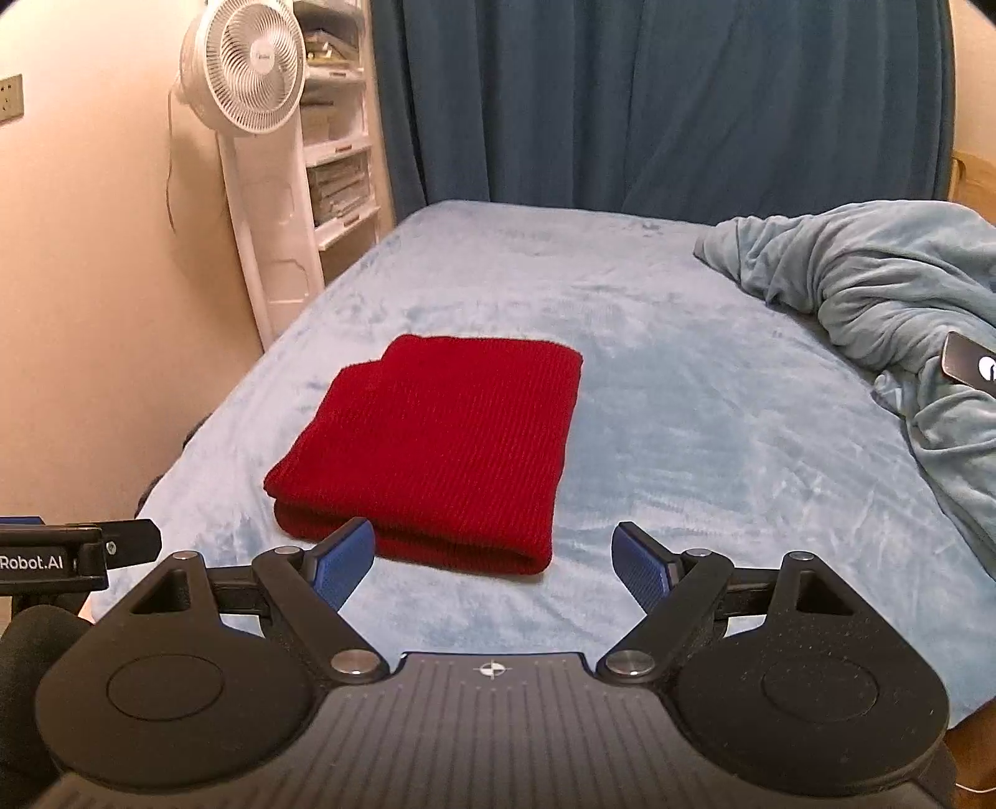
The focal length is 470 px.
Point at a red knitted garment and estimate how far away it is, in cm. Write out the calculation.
Location: (441, 439)
Opposite edges: (308, 424), (563, 465)
Apparent size = √((563 - 308)² + (465 - 424)²) = 258 px
Real size ≈ 24.8 cm
Depth = focal length × real size / apparent size = 470 × 24.8 / 258 = 45.2 cm
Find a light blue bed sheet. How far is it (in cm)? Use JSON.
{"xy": [721, 428], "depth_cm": 53.3}
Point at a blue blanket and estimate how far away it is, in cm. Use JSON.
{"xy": [879, 310], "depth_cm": 55.4}
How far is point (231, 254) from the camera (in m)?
1.07
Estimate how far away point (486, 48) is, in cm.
108.1
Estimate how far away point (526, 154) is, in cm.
128.1
